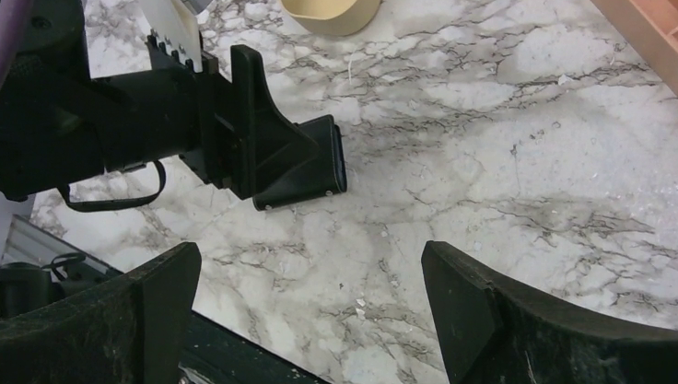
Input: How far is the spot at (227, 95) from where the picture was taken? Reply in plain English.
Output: From where the picture was taken, the spot at (227, 95) is about 24.9 cm away.
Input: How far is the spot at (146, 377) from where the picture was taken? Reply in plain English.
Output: From where the picture was taken, the spot at (146, 377) is about 10.1 cm away.
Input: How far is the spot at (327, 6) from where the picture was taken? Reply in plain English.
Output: From where the picture was taken, the spot at (327, 6) is about 43.1 cm away.
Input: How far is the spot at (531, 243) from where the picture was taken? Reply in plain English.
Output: From where the picture was taken, the spot at (531, 243) is about 31.6 cm away.
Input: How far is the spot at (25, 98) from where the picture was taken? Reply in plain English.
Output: From where the picture was taken, the spot at (25, 98) is about 16.6 cm away.
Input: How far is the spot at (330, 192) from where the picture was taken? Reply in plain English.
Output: From where the picture was taken, the spot at (330, 192) is about 38.8 cm away.
